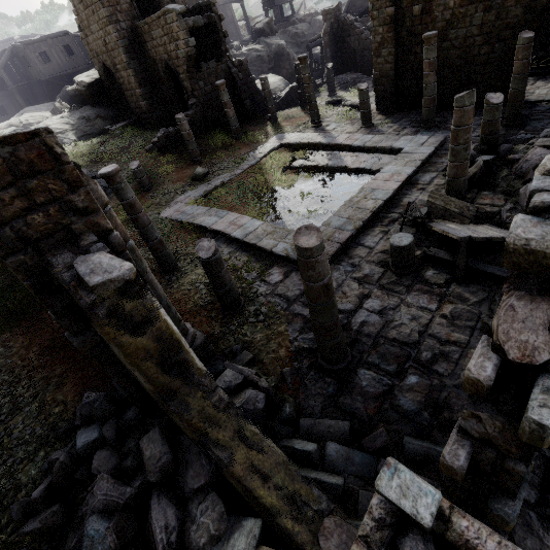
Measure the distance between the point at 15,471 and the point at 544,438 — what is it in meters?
8.56

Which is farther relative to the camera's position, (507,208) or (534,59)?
(534,59)

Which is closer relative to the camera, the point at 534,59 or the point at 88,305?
the point at 88,305

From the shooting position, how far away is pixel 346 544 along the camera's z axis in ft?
13.2

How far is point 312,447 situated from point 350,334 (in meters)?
3.12

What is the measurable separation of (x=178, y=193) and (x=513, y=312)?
16020mm

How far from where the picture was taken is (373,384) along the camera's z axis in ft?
21.9

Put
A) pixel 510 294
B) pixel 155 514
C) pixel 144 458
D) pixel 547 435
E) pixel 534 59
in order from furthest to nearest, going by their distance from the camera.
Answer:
pixel 534 59 > pixel 144 458 > pixel 155 514 > pixel 510 294 > pixel 547 435

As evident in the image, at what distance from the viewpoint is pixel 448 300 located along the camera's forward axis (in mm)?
7766

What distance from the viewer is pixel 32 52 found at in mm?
29375

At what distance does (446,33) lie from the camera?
15.6 metres

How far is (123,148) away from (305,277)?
19935 millimetres

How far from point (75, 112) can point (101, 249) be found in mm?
28409

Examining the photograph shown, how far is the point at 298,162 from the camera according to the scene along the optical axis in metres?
17.5

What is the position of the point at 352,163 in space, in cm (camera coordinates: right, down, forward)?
(375, -539, 1562)

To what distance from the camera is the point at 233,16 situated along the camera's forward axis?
4724 cm

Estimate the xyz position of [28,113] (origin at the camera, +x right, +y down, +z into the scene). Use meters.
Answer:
(-20.09, -13.19, 26.42)

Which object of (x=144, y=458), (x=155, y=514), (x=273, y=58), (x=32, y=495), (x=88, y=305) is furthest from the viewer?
(x=273, y=58)

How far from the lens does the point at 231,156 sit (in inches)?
747

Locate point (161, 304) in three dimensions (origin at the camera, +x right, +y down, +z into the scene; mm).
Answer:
(-2120, 538, 6188)

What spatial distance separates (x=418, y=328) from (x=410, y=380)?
4.49 feet

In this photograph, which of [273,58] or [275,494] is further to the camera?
[273,58]

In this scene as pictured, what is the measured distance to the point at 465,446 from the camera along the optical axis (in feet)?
11.1
